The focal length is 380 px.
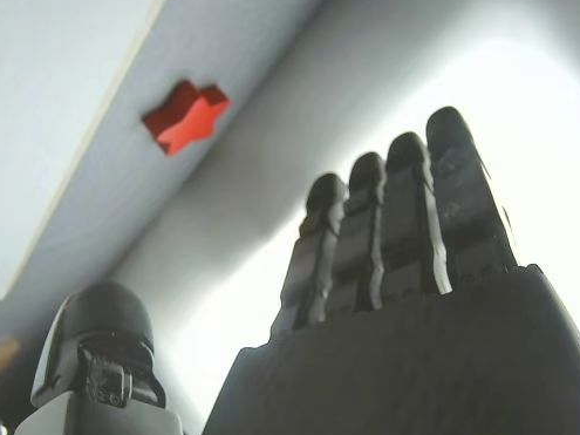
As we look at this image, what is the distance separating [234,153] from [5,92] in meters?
0.222

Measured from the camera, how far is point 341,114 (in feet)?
1.051

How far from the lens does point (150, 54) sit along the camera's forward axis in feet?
0.704

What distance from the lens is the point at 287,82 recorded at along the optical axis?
1.087 feet

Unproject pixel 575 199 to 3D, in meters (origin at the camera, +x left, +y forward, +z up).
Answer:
(-0.213, 0.273, 0.014)

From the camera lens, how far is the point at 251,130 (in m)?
0.363

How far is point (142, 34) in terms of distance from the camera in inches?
7.78

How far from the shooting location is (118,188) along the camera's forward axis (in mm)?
317

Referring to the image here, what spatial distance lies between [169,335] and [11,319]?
0.162m

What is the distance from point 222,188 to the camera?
1.315 feet

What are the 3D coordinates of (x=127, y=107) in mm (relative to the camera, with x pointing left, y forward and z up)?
(93, 237, 63)

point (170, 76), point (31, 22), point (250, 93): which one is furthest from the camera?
point (250, 93)

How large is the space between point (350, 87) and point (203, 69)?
114 millimetres

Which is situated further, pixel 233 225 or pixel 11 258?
pixel 233 225

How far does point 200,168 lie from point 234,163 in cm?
4.1

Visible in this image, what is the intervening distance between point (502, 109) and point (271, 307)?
0.292 meters

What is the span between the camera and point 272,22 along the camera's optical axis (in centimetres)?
27.4

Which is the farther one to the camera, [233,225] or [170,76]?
[233,225]

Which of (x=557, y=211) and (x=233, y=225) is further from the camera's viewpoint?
(x=233, y=225)

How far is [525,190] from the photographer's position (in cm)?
28.6

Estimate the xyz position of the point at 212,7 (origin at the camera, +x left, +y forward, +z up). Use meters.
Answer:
(0.040, 0.220, 0.111)

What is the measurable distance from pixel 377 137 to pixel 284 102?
86 millimetres

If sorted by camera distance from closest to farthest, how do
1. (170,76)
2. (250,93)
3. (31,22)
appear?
(31,22)
(170,76)
(250,93)
